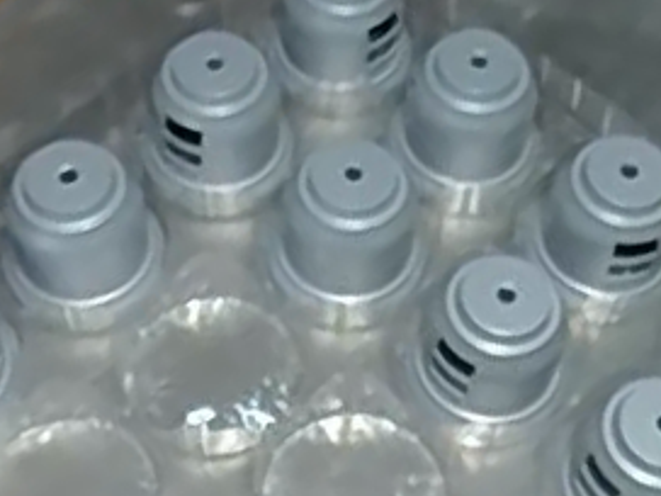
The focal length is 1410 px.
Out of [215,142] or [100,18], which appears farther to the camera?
[100,18]

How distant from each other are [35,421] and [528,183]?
32.7 centimetres

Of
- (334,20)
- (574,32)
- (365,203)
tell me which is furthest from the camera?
(574,32)

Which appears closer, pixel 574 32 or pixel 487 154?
pixel 487 154

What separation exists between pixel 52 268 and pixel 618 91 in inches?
15.48

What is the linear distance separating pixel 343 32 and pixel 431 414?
0.242 meters

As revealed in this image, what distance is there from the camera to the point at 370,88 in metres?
0.900

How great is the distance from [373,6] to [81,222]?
22.7 centimetres

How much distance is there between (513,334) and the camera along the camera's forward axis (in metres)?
0.726

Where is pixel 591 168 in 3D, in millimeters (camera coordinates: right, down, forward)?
(145, -44, 778)

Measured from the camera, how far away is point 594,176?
77.5 cm

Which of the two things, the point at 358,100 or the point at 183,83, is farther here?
the point at 358,100

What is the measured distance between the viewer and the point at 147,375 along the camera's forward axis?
2.632 ft

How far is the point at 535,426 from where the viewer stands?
77.9cm

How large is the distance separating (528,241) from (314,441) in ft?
0.569

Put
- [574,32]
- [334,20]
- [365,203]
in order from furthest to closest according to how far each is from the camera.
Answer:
[574,32], [334,20], [365,203]

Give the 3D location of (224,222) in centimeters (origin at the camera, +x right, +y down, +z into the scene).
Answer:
(-6.3, -1.5, 84.5)

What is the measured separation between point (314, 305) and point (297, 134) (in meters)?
0.122

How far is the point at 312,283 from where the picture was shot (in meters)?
0.805

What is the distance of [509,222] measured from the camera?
862mm

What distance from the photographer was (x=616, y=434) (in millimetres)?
694

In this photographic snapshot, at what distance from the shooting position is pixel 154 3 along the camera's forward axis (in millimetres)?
952

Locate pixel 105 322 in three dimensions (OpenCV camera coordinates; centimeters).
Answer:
(-12.9, 4.3, 81.0)
